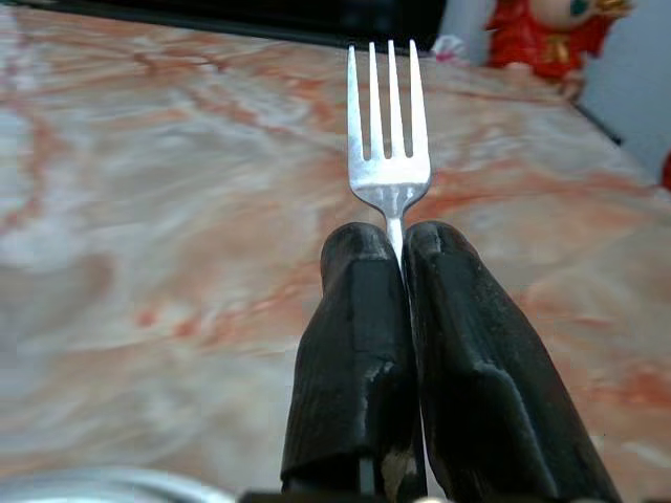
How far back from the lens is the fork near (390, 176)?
Its depth is about 0.119 meters.
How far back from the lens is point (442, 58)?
Its depth is about 1.110 meters.
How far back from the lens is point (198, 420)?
Its depth is about 0.195 meters.
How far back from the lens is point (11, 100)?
Its depth is about 0.417 meters.
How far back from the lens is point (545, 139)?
Its depth is about 0.515 meters.
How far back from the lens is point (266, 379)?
Its depth is about 0.215 meters.
